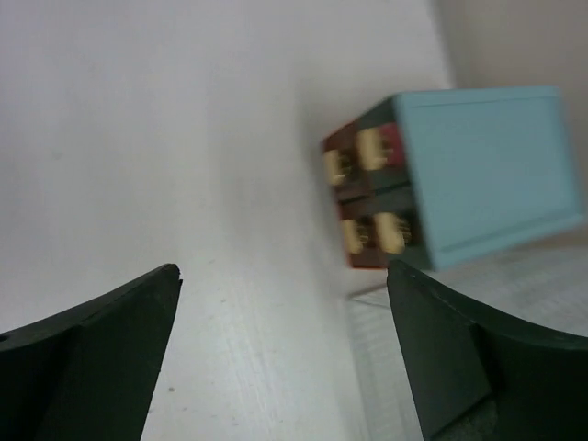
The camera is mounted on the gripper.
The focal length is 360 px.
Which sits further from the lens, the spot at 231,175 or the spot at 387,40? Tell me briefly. The spot at 387,40 is further.
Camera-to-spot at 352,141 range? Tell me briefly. Around 38.3 cm.
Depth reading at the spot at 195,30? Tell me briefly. That's 40.4 cm.
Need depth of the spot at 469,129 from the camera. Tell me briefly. Somewhere near 35.2 cm.
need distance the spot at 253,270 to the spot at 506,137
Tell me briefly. They're about 30.2 cm apart.
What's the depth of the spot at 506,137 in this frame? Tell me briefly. 37.2 cm or so.
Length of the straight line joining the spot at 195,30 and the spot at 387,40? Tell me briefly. Close to 26.9 cm.
